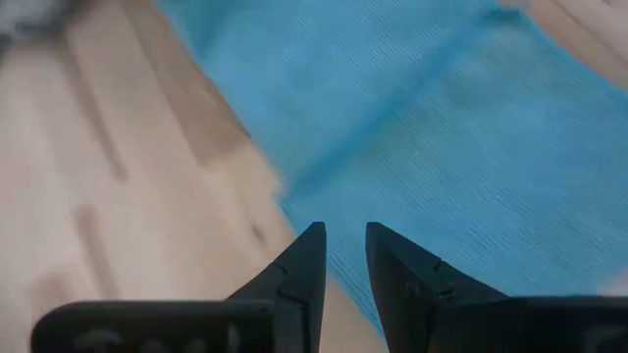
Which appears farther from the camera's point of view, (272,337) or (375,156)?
(375,156)

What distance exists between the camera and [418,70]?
16.9 cm

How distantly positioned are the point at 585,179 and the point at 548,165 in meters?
0.016

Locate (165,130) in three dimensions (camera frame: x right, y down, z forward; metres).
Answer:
(-0.092, -0.029, 0.195)

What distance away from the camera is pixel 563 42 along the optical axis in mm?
159

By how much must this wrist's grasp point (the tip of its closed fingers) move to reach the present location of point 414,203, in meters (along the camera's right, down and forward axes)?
(0.038, -0.006, 0.045)

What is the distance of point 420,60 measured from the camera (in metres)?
0.170

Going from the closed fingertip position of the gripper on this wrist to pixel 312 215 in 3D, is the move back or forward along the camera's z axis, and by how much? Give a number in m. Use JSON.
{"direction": "forward", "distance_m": 0.056}

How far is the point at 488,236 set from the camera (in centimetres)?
14.4

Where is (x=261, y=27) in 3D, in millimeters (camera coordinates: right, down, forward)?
(-33, -93, 196)

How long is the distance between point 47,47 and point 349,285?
270 mm

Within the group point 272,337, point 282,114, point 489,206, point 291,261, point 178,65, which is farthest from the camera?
point 178,65

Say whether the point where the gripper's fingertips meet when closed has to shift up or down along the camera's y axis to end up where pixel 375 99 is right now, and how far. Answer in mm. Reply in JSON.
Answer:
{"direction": "up", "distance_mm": 61}

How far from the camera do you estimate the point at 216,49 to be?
20.0cm

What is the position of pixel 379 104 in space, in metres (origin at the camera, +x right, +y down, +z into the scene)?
(0.034, -0.039, 0.169)

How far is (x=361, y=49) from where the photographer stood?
17.9 centimetres

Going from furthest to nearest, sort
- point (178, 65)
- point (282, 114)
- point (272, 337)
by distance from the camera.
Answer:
point (178, 65) → point (282, 114) → point (272, 337)

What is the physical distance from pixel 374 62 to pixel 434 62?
0.032 metres

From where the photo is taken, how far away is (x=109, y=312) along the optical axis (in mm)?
34

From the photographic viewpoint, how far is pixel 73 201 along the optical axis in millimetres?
198

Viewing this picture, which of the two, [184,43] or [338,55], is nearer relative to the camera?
[338,55]

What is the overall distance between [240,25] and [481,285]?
198mm

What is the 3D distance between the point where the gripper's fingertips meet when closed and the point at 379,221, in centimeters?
5.1

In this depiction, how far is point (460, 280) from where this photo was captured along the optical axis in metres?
0.065

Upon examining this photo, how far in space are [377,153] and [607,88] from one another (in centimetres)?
11.2

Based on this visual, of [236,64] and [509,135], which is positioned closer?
[509,135]

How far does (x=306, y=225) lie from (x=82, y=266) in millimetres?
139
